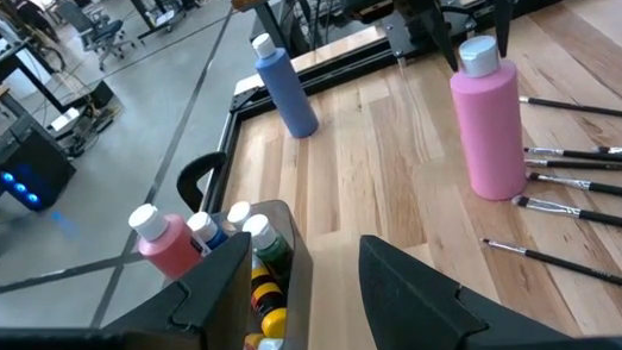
1. For the fingertips to meet the white cap at 477,50, what sideways, vertical and forward/back shift is required in inches?
5.9 inches to the right, 2.2 inches up and 8.8 inches forward
2. The small pink paint bottle at 170,248: how far in front of the fingers, along the direction the hand points in inches?
approx. 8.4 inches
3. How far left or right should I steer the arm to line up with the small pink paint bottle at 170,248 in inches?
4.1 inches to the left
